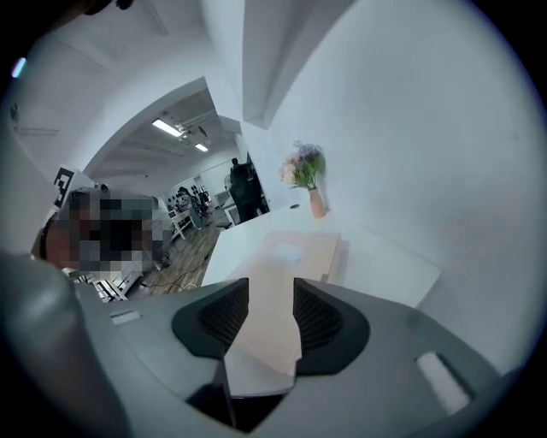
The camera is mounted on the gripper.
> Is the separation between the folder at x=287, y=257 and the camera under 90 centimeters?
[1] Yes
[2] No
1
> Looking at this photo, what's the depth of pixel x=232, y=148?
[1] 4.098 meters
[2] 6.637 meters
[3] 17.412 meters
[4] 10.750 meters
1
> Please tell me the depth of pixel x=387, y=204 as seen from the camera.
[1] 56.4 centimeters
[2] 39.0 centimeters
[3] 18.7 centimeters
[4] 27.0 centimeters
4
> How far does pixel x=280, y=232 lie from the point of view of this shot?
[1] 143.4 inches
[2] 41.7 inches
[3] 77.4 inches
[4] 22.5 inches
4
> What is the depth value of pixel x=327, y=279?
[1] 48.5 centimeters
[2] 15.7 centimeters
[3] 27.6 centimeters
3
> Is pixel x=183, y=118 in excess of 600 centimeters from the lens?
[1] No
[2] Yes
1
